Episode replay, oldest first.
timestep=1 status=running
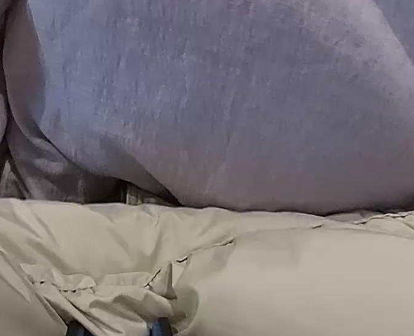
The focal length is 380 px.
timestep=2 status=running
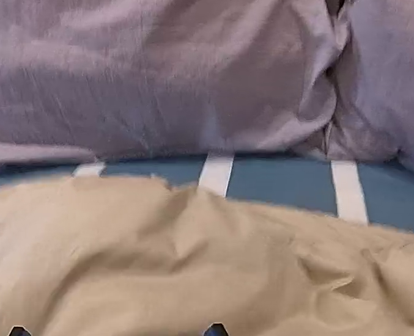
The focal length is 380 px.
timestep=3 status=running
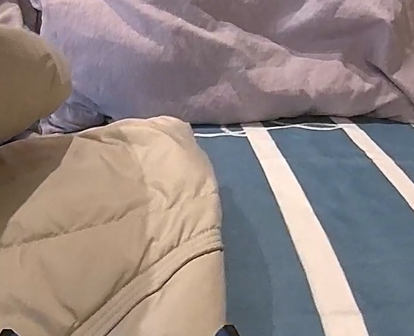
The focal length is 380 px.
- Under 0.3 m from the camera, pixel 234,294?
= Yes
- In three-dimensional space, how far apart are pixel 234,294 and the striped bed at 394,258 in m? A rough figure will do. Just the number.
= 0.13
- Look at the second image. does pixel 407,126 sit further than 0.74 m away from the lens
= No
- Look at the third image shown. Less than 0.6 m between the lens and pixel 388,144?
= Yes
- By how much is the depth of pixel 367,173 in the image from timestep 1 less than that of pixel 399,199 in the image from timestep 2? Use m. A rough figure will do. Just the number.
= 0.19
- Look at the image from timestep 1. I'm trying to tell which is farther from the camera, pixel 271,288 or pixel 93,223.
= pixel 93,223
